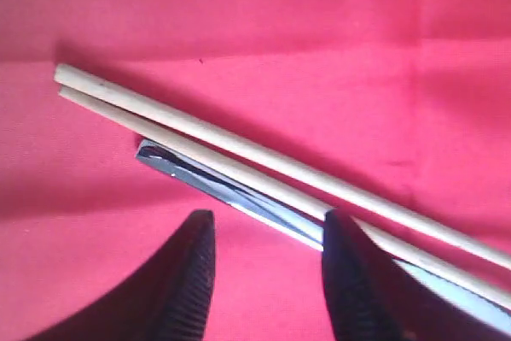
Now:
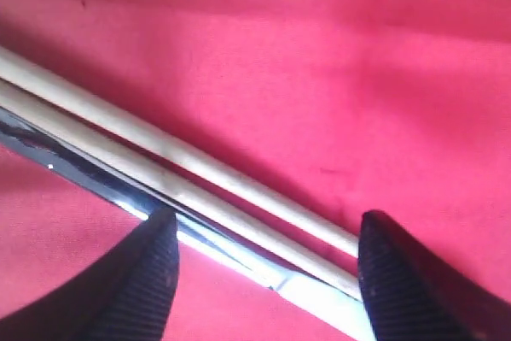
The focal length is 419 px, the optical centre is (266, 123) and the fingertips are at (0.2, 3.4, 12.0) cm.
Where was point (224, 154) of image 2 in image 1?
[310, 158]
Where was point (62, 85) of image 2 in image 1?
[186, 118]
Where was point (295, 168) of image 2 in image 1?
[367, 164]
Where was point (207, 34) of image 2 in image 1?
[287, 68]
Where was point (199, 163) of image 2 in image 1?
[290, 167]
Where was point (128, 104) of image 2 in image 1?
[234, 127]
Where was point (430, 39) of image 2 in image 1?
[462, 44]
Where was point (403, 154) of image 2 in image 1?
[457, 141]
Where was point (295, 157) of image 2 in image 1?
[366, 155]
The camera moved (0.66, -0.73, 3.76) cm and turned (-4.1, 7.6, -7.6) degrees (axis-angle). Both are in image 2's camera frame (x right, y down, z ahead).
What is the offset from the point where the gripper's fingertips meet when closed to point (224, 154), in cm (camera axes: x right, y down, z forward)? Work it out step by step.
Same point in image 1: (310, 158)
Lens distortion: small
With the camera's turn undone = (310, 158) rotated by (4.1, -7.6, 7.6) degrees = (251, 130)
Disparity in x = 251 − 224 = 27 px
Pixels from centre = 251 − 266 = -15 px
Depth = (focal length × move right − pixels from centre × move ahead) / disparity = (419 × 0.66 − (-15) × 3.76) / 27 = (276.54 − (-56.4)) / 27 = 332.94 / 27 = 12.3 cm
Right of the camera = (x − centre x) × depth / focal length = (224 − 266) × 12.3 / 419 = -1.2 cm
Down from the camera = (y − centre y) × depth / focal length = (154 − 123) × 12.3 / 419 = 0.9 cm
From the fingertips = (right, down, depth) − fingertips = (-1.2, 0.9, 12.3) − (0.2, 3.4, 12.0) = (-1.4, -2.5, 0.3) cm
Between the fingers? no
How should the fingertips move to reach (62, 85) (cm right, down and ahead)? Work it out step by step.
Same point in image 1: (186, 118)
Lens distortion: small
With the camera's turn undone = (186, 118) rotated by (4.1, -7.6, 7.6) degrees = (130, 73)
Disparity in x = 130 − 62 = 68 px
Pixels from centre = 130 − 266 = -136 px
Depth = (focal length × move right − pixels from centre × move ahead) / disparity = (419 × 0.66 − (-136) × 3.76) / 68 = (276.54 − (-511.36)) / 68 = 787.9 / 68 = 11.6 cm
Right of the camera = (x − centre x) × depth / focal length = (62 − 266) × 11.6 / 419 = -5.6 cm
Down from the camera = (y − centre y) × depth / focal length = (85 − 123) × 11.6 / 419 = -1.1 cm
From the fingertips = (right, down, depth) − fingertips = (-5.6, -1.1, 11.6) − (0.2, 3.4, 12.0) = (-5.8, -4.5, -0.4) cm
Between the fingers? no
